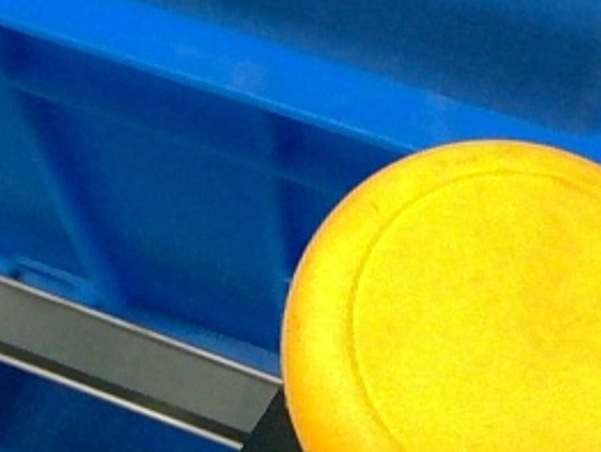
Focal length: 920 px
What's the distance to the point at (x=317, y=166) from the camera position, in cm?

19.3 cm.

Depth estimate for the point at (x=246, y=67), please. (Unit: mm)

171 mm.

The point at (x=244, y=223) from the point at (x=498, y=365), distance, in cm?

16.3 cm.

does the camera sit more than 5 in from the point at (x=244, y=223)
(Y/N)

Y.

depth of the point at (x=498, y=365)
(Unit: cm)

6.9 cm.

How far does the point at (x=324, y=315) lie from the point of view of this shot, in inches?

2.8 in.

